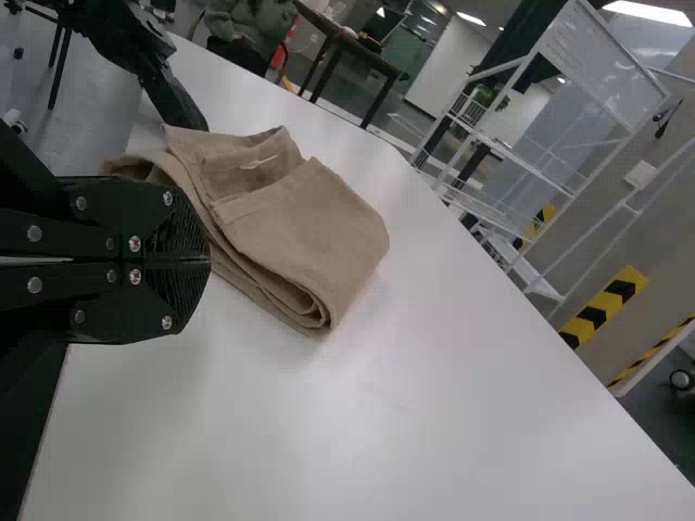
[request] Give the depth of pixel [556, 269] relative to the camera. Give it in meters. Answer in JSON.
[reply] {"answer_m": 2.39}
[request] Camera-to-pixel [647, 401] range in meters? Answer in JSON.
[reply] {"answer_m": 3.17}
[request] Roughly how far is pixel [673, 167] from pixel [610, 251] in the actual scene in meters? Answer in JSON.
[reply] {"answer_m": 0.47}
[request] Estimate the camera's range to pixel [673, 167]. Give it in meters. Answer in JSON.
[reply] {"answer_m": 2.00}
